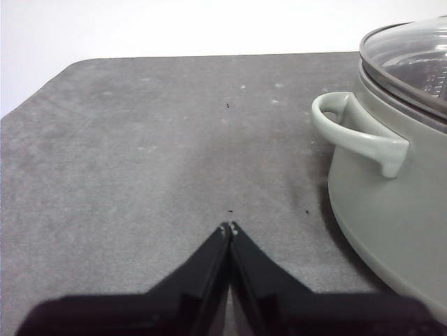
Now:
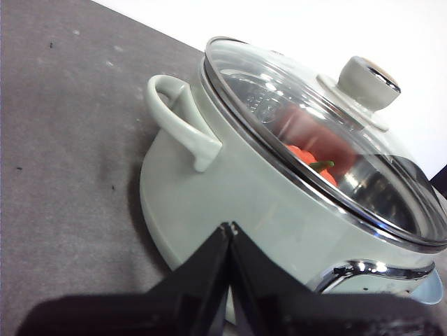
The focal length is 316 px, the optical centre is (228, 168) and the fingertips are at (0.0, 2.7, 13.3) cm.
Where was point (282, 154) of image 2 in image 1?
out of view
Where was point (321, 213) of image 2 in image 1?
out of view
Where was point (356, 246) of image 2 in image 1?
out of view
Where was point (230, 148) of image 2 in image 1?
[420, 142]
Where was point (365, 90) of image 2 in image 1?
out of view
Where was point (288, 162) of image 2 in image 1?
out of view
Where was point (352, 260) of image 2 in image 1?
out of view
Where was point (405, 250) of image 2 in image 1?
out of view
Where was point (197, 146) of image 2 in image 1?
[380, 152]
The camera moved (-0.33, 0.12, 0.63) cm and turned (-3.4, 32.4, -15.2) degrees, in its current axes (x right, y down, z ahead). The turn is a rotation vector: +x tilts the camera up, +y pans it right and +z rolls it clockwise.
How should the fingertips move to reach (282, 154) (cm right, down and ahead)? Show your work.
Match in image 1: out of view, so can't triangulate
Depth ≈ 17.3 cm
Right of the camera = (x - centre x) × depth / focal length = (282 - 228) × 17.3 / 316 = 3.0 cm
Down from the camera = (y - centre y) × depth / focal length = (154 - 168) × 17.3 / 316 = -0.8 cm
Offset = (right, down, depth) - fingertips = (3.0, -0.8, 17.3) - (0.0, 2.7, 13.3) = (3.0, -3.5, 4.0) cm
Is that point where the fingertips would close? no
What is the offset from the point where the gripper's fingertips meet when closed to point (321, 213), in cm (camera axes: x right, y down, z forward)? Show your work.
Match in image 1: out of view, so can't triangulate
Depth ≈ 17.3 cm
Right of the camera = (x - centre x) × depth / focal length = (321 - 228) × 17.3 / 316 = 5.1 cm
Down from the camera = (y - centre y) × depth / focal length = (213 - 168) × 17.3 / 316 = 2.5 cm
Offset = (right, down, depth) - fingertips = (5.1, 2.5, 17.3) - (0.0, 2.7, 13.3) = (5.1, -0.2, 4.0) cm
Is that point where the fingertips would close? no
